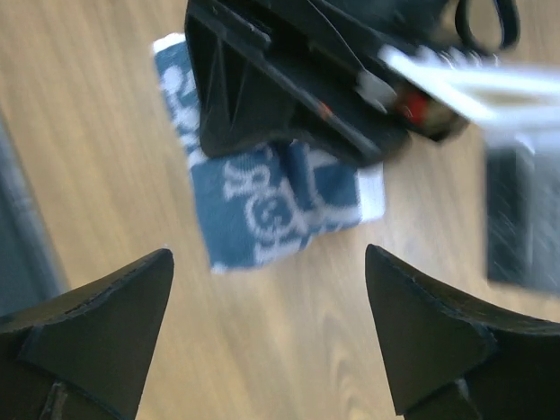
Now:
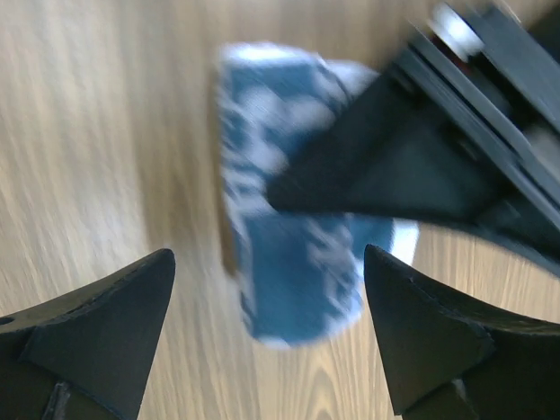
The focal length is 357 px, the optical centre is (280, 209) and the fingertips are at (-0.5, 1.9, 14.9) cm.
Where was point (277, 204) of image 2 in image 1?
[208, 152]
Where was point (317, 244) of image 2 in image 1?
[235, 181]
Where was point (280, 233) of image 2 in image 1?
[213, 173]
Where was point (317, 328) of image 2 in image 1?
[248, 256]
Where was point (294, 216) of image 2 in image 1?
[220, 157]
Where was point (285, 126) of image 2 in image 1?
[189, 88]
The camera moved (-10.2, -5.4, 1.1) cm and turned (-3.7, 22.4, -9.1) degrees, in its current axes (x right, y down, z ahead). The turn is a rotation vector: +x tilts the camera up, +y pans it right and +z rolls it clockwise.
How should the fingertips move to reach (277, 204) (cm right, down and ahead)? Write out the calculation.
Match in image 1: (208, 152)
Lens distortion: small
Without the rotation = (208, 152) rotated by (3.7, -22.4, 9.1) degrees = (54, 90)
Disparity in x = 54 − 277 = -223 px
Pixels from centre = 54 − 280 = -226 px
Depth = (focal length × move right − pixels from centre × move ahead) ÷ disparity = (357 × (-10.2) − (-226) × 1.1) ÷ (-223) = (-3641.4 − (-248.6)) ÷ (-223) = -3392.8 ÷ (-223) = 15.2 cm
Right of the camera = (x − centre x) × depth ÷ focal length = (277 − 280) × 15.2 ÷ 357 = -0.1 cm
Down from the camera = (y − centre y) × depth ÷ focal length = (204 − 209) × 15.2 ÷ 357 = -0.2 cm
From the fingertips = (right, down, depth) − fingertips = (-0.1, -0.2, 15.2) − (-0.5, 1.9, 14.9) = (0.4, -2.1, 0.3) cm
Would the fingertips close on that exact spot? no
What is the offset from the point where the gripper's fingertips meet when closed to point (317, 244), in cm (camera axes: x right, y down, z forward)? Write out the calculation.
Match in image 1: (235, 181)
Lens distortion: small
Without the rotation = (235, 181) rotated by (3.7, -22.4, 9.1) degrees = (85, 132)
Disparity in x = 85 − 317 = -232 px
Pixels from centre = 85 − 280 = -195 px
Depth = (focal length × move right − pixels from centre × move ahead) ÷ disparity = (357 × (-10.2) − (-195) × 1.1) ÷ (-232) = (-3641.4 − (-214.5)) ÷ (-232) = -3426.9 ÷ (-232) = 14.8 cm
Right of the camera = (x − centre x) × depth ÷ focal length = (317 − 280) × 14.8 ÷ 357 = 1.5 cm
Down from the camera = (y − centre y) × depth ÷ focal length = (244 − 209) × 14.8 ÷ 357 = 1.5 cm
From the fingertips = (right, down, depth) − fingertips = (1.5, 1.5, 14.8) − (-0.5, 1.9, 14.9) = (2.0, -0.4, -0.1) cm
Would the fingertips close on that exact spot? maybe
